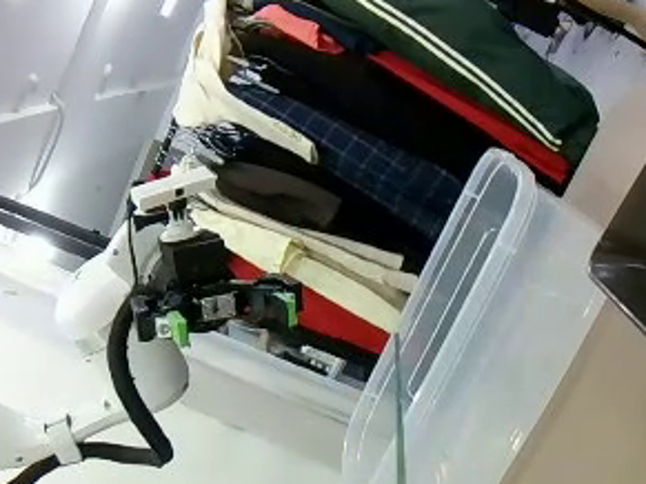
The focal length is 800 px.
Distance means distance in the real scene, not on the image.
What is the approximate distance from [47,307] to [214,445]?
570 millimetres

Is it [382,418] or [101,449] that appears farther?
[101,449]

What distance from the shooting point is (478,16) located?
5.313ft

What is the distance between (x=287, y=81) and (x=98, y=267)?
1.012 m

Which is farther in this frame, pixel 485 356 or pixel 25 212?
pixel 25 212

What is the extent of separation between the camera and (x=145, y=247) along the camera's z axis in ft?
2.466

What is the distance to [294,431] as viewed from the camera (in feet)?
6.424

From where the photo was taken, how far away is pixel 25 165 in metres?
3.974

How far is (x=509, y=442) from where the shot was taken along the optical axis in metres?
0.593

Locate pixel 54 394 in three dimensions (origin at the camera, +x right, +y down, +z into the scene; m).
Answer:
(-0.657, 0.350, 1.852)

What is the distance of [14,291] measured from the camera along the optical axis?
199.0 centimetres

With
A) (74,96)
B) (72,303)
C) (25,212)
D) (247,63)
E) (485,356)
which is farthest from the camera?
(74,96)

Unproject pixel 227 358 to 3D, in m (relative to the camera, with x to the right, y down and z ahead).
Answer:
(-0.264, 0.315, 2.177)

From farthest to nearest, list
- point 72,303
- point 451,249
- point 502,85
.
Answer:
point 502,85
point 72,303
point 451,249

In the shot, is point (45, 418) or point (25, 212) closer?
point (45, 418)

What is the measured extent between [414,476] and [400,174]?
1.177 meters

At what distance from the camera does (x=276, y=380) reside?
2167 millimetres

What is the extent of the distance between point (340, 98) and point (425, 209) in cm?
30.4

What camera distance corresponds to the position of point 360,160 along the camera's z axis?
5.657 feet

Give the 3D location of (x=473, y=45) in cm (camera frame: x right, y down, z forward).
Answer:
(30.1, -40.9, 160.0)

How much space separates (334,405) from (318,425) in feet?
0.467

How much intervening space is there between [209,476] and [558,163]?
3.567ft

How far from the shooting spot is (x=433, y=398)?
1.857 ft
